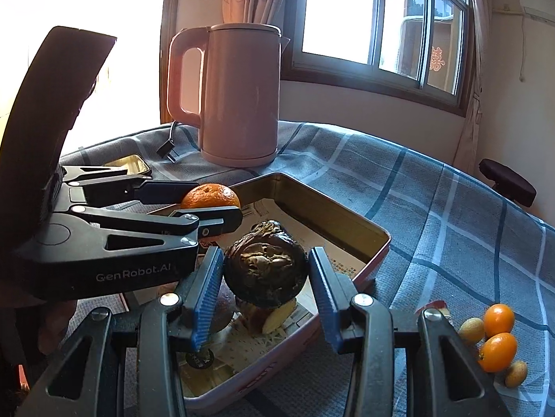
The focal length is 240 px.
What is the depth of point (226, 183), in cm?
32.8
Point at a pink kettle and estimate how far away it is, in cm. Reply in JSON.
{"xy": [237, 118], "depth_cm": 36.5}
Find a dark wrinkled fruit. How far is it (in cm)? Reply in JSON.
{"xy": [266, 266], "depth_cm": 10.7}
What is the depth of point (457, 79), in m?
1.445
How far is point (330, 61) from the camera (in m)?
1.129
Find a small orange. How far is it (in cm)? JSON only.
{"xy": [209, 194], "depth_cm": 16.9}
